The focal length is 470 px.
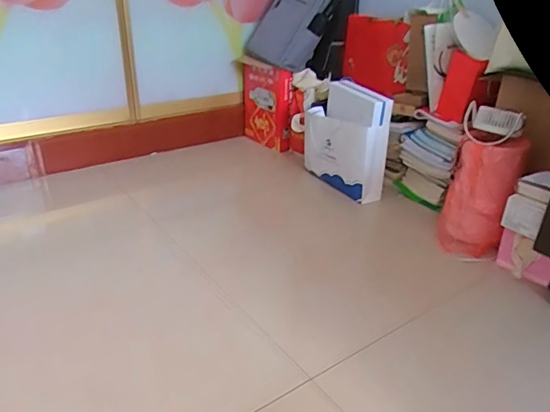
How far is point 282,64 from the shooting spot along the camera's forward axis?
173.3cm

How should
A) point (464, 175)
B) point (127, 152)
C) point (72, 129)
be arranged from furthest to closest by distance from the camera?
point (127, 152)
point (72, 129)
point (464, 175)

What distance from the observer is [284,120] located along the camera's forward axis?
1901 mm

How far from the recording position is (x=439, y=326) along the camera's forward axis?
1.12 meters

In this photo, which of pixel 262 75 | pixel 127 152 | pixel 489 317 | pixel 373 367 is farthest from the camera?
pixel 262 75

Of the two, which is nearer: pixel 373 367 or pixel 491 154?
pixel 373 367

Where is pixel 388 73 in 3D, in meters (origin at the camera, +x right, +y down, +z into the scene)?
(0.432, -0.506, 1.796)

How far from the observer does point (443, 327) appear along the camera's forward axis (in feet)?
3.68

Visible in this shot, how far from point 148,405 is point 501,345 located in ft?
2.99

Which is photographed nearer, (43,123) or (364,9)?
(43,123)

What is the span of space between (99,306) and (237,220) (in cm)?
63.4

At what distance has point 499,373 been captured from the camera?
1054 millimetres

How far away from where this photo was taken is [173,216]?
175.8 centimetres

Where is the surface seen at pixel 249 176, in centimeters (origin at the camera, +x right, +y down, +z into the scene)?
(-9.8, -11.5, 183.4)

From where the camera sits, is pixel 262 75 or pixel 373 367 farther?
pixel 262 75

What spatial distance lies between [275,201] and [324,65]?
560 mm

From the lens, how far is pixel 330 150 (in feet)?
5.12

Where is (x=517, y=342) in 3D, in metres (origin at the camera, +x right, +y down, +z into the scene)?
(0.576, 0.324, 1.120)

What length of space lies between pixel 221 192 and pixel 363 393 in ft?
3.45

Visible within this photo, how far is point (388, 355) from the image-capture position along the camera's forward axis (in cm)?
100.0

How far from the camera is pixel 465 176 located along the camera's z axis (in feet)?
4.22

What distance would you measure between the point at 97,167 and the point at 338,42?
0.98 meters

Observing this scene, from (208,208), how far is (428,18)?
1.01m
